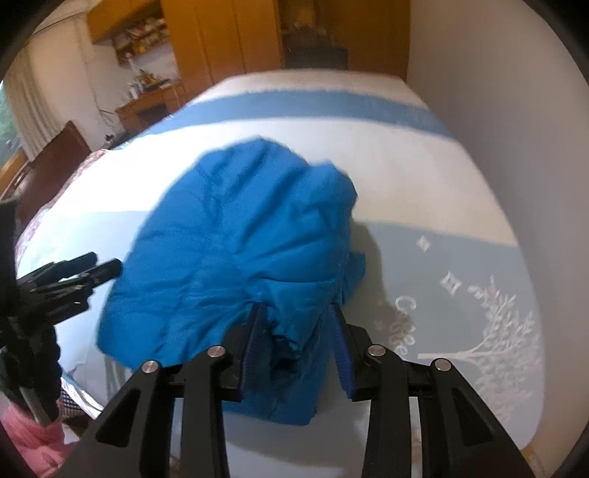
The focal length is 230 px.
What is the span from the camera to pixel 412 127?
0.480 metres

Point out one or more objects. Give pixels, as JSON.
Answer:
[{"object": "jacket", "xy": [239, 239]}]

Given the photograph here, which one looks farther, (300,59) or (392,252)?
(300,59)

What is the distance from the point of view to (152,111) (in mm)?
1956

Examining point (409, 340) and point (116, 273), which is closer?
point (116, 273)

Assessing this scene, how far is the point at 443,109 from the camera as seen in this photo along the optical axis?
116.6cm

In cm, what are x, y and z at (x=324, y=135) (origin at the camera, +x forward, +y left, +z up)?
(44.4, -6.4, 25.3)

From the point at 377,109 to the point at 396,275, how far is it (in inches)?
22.37

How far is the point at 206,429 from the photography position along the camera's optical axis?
4.3 cm

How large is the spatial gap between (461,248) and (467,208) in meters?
0.102

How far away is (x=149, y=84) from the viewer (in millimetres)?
2001

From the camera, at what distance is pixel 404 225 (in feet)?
0.936

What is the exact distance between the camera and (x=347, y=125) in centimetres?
47.5

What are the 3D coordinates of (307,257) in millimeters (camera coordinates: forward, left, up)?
(145, -7, -4)

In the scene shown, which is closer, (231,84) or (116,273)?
(116,273)

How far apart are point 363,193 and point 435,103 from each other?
178.0cm

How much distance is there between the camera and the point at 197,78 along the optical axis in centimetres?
168.3

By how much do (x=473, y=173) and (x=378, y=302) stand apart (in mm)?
399
